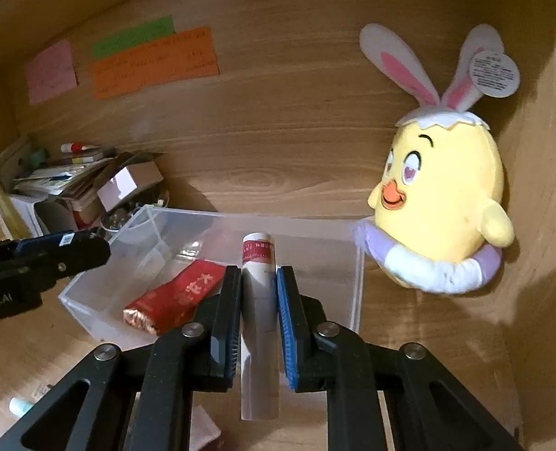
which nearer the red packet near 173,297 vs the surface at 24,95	The red packet near 173,297.
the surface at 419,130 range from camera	219 mm.
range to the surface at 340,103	306 mm.
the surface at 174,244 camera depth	348 mm.
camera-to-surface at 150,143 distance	370 mm.
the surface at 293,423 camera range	186 mm.
